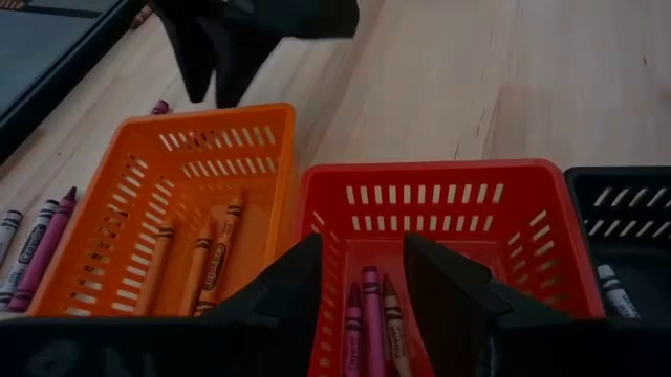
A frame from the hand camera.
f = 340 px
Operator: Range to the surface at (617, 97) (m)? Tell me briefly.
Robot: 0.224 meters.
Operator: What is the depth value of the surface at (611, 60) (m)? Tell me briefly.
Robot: The surface at (611, 60) sits about 0.240 meters away.
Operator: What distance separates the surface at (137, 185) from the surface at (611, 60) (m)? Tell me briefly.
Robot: Around 0.333 meters, point to point.
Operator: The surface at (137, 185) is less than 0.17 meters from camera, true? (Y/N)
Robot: N
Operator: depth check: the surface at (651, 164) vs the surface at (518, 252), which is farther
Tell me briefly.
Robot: I think the surface at (651, 164).
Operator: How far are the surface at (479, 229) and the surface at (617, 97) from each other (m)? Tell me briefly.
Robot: Looks like 0.145 meters.
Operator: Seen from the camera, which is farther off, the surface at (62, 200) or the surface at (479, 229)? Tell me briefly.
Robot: My answer is the surface at (62, 200).
